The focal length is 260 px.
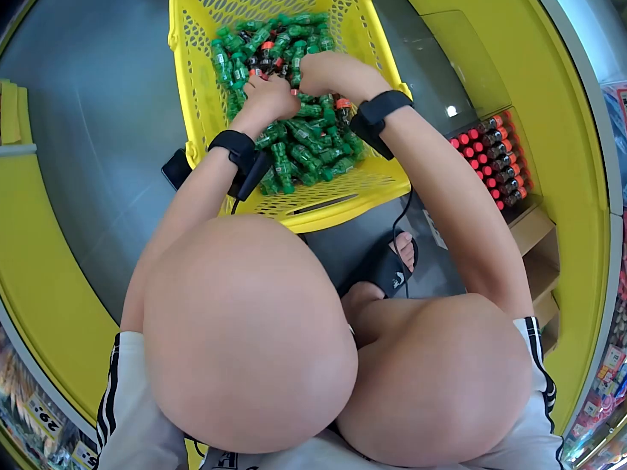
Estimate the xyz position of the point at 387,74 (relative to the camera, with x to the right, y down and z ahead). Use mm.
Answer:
(98, -228, 311)

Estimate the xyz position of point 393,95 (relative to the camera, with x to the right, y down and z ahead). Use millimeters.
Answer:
(77, -142, 230)

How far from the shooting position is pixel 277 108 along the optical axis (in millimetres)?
301

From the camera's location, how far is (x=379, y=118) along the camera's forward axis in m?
0.228

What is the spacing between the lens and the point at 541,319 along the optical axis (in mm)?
492

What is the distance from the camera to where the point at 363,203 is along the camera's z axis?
347 mm

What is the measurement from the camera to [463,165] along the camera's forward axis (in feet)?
0.704

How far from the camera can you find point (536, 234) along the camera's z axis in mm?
433

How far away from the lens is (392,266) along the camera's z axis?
1.842ft

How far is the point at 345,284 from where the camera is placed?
60.5 cm

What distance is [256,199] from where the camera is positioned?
0.501 meters

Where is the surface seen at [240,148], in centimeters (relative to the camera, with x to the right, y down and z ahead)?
(-7.9, -9.1, 26.1)
